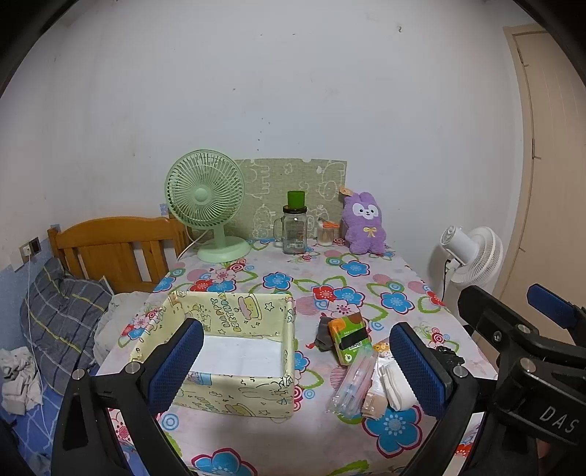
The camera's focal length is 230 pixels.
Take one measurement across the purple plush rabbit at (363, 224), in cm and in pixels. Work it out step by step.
Physical size ≈ 12.8 cm
Edges: (344, 228), (382, 222)
Size in the image = sqrt((382 - 344)^2 + (228 - 222)^2) = 38 px
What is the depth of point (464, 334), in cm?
34.7
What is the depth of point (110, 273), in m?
0.786
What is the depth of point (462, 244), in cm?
68.1
